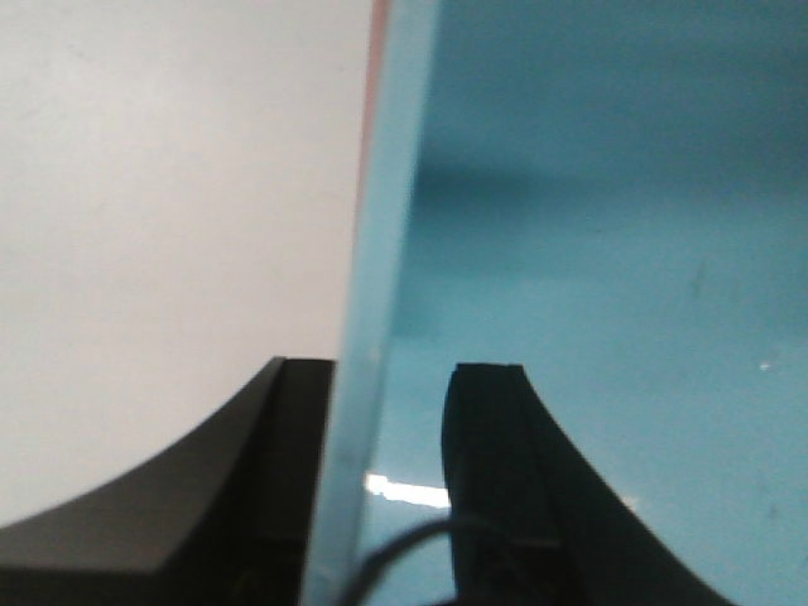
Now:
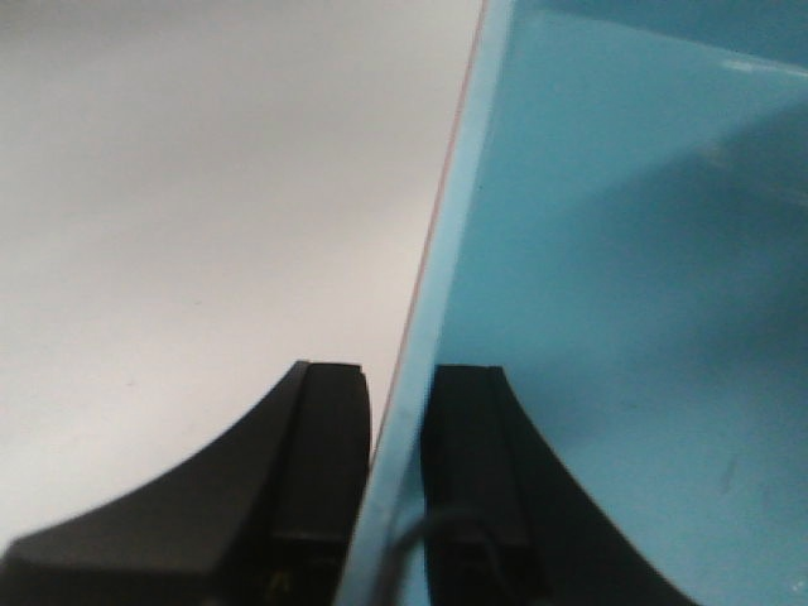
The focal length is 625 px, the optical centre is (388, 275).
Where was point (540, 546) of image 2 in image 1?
on the gripper
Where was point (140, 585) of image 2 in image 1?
on the gripper
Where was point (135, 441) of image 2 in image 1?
[86, 430]
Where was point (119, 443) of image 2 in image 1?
[67, 434]
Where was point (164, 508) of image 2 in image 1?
on the gripper
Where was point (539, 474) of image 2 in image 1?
on the gripper
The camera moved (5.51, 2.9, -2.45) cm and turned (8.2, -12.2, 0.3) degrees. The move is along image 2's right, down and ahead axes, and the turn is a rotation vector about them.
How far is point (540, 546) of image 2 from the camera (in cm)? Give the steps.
Match in image 1: it moves with the camera, so can't triangulate
Depth by eye ≈ 6.8 cm
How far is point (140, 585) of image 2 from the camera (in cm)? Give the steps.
Match in image 1: it moves with the camera, so can't triangulate
Depth by eye ≈ 5.1 cm
